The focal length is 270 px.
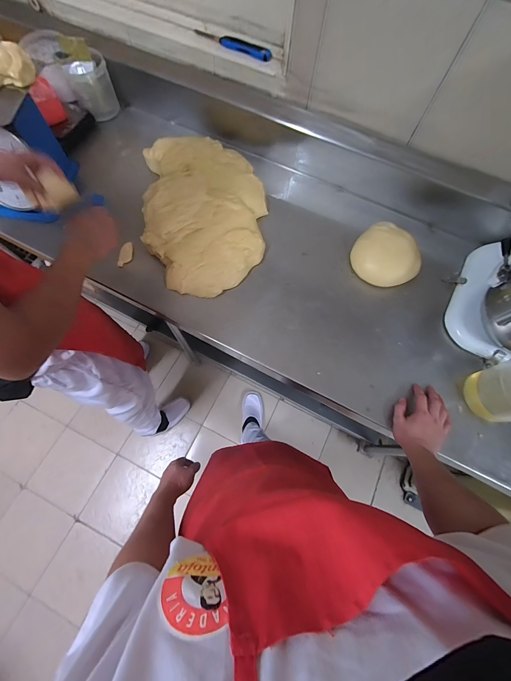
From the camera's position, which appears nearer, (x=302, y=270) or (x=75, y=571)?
(x=302, y=270)

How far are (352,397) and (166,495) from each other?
465 millimetres

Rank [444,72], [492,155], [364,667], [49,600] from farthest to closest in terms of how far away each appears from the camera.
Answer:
[49,600]
[492,155]
[444,72]
[364,667]

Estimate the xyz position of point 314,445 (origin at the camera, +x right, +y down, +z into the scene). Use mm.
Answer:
(303, 540, 1405)

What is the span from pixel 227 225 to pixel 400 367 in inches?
23.47

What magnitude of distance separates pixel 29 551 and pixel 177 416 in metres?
0.831

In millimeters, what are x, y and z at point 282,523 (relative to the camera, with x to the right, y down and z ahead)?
(26, 173, 258)

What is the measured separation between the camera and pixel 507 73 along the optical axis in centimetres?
60.5

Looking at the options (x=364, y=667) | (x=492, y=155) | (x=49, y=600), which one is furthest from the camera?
(x=49, y=600)

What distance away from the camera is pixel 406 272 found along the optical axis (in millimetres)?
746

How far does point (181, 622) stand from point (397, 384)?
2.103 feet

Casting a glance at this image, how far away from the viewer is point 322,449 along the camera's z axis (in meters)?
1.401

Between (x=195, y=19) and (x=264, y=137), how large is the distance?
35.0 cm

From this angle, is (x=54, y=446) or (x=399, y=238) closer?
(x=399, y=238)

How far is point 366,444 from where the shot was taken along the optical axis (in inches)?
50.74

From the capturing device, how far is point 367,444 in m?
1.288

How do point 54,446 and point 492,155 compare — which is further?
point 54,446

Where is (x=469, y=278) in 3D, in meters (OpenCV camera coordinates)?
(0.578, -0.166, 0.737)

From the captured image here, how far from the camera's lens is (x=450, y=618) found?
179 millimetres

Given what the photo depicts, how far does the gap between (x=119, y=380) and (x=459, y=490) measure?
772mm

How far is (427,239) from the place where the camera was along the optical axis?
87.6 centimetres

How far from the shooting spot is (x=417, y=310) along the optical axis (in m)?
0.750

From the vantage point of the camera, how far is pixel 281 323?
72.4 centimetres
